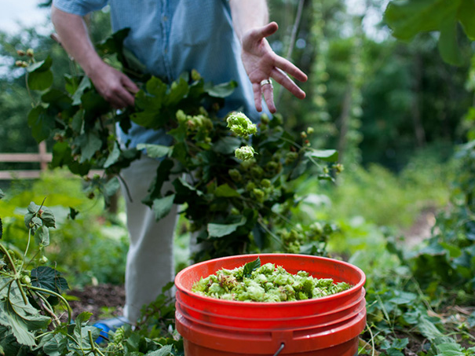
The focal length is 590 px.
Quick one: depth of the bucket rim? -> About 0.900m
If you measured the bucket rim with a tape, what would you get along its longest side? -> About 0.305m
